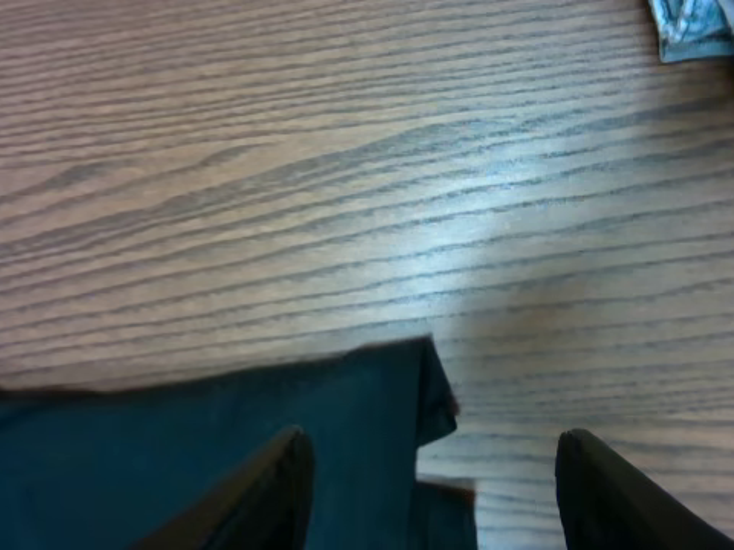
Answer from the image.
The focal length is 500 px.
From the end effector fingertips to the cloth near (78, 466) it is 22.1 centimeters.
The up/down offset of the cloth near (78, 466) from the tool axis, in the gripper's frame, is 10.7 centimeters down.
